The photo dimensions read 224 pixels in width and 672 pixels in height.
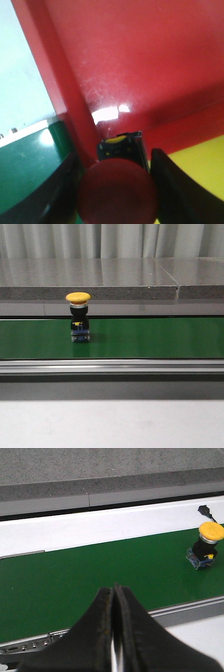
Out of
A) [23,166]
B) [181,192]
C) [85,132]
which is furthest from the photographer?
[85,132]

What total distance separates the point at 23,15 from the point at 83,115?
4.35 inches

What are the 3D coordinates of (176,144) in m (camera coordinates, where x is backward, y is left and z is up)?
(-0.209, -0.058, -0.029)

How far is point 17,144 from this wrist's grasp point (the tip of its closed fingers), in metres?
0.10

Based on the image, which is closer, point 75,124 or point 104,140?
point 104,140

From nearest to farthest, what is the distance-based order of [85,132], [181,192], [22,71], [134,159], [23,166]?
[181,192] < [134,159] < [23,166] < [85,132] < [22,71]

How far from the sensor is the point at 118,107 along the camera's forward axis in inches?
9.55

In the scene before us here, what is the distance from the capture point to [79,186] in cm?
9.7

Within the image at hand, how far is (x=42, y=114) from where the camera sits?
258 mm

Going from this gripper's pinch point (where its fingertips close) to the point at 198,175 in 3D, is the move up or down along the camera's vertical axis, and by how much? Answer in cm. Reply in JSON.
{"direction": "down", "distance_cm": 3.6}

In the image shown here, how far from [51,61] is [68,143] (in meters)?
0.09

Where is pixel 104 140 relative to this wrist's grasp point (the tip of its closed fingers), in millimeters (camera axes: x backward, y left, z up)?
(-2, 8, 15)

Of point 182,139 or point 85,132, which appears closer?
point 182,139

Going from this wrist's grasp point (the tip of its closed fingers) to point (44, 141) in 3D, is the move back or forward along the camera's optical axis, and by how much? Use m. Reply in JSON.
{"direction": "forward", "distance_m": 0.066}

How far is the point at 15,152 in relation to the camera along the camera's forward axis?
0.19m

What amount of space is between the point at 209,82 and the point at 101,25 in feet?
0.41

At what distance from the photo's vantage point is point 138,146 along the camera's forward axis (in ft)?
0.36

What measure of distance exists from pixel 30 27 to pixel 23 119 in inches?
3.99

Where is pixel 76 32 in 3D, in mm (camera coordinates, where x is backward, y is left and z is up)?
(-242, 38, 84)

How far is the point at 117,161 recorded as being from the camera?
97 mm

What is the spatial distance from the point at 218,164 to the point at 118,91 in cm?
12.6

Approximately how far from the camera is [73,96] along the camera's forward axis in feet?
0.77

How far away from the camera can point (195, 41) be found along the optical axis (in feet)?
0.75

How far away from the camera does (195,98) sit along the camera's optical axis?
0.23 m

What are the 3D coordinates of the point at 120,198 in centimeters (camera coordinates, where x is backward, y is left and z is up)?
(-8.9, -0.3, -3.3)

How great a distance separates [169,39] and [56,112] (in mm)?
134

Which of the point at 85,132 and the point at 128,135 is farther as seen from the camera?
the point at 85,132
